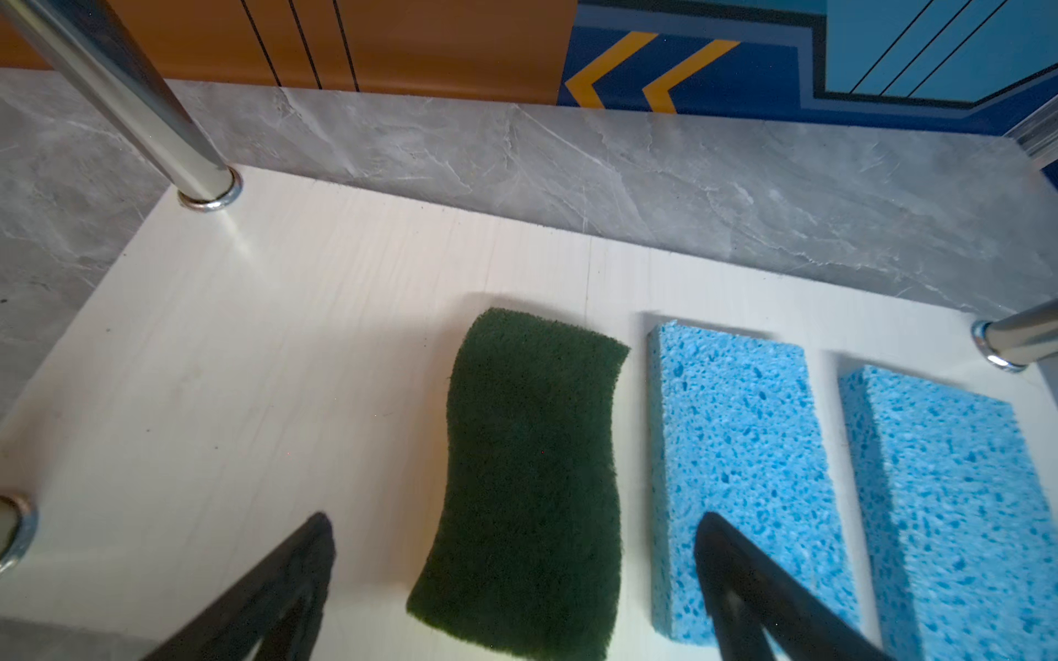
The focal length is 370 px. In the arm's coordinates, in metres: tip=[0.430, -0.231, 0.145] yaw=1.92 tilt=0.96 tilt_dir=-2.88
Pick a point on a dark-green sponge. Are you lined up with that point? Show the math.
Dark-green sponge: pixel (519, 579)
Going straight down, the gripper lands at: (498, 537)
Offset right in the picture ≈ 0.007 m
Offset up in the picture ≈ -0.012 m
Picture right, in the arm's axes = (cos(yaw), sin(yaw)) = (cos(1.92), sin(1.92)) = (-0.342, 0.940)
Picture up, in the arm's axes = (-sin(yaw), cos(yaw)) = (-0.940, -0.342)
Move = offset right × picture right + offset up × picture up = 0.007 × (-0.342, 0.940) + (-0.012) × (-0.940, -0.342) = (0.009, 0.011) m
Target = tip + move = (0.430, -0.231) + (0.009, 0.011) = (0.439, -0.220) m
Distance to move = √(0.009² + 0.011²) = 0.014 m
Lined up (within 0.02 m)? 0.014 < 0.02, so yes
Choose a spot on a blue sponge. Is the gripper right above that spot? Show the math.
Blue sponge: pixel (736, 444)
Going straight down, the gripper lands at: (498, 537)
Offset right in the picture ≈ 0.104 m
Offset up in the picture ≈ 0.032 m
Picture right, in the arm's axes = (cos(yaw), sin(yaw)) = (cos(1.92), sin(1.92)) = (-0.342, 0.940)
Picture up, in the arm's axes = (-sin(yaw), cos(yaw)) = (-0.940, -0.342)
Move = offset right × picture right + offset up × picture up = 0.104 × (-0.342, 0.940) + 0.032 × (-0.940, -0.342) = (-0.066, 0.087) m
Target = tip + move = (0.430, -0.231) + (-0.066, 0.087) = (0.364, -0.144) m
Distance to move = √((-0.066)² + 0.087²) = 0.109 m
Lined up (within 0.02 m)? 0.109 ≥ 0.02, so no
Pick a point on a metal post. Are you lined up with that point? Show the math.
Metal post: pixel (149, 111)
Going straight down, the gripper lands at: (498, 537)
Offset right in the picture ≈ -0.155 m
Offset up in the picture ≈ 0.151 m
Picture right, in the arm's axes = (cos(yaw), sin(yaw)) = (cos(1.92), sin(1.92)) = (-0.342, 0.940)
Picture up, in the arm's axes = (-sin(yaw), cos(yaw)) = (-0.940, -0.342)
Move = offset right × picture right + offset up × picture up = -0.155 × (-0.342, 0.940) + 0.151 × (-0.940, -0.342) = (-0.089, -0.197) m
Target = tip + move = (0.430, -0.231) + (-0.089, -0.197) = (0.341, -0.428) m
Distance to move = √((-0.089)² + (-0.197)²) = 0.216 m
Lined up (within 0.02 m)? 0.216 ≥ 0.02, so no
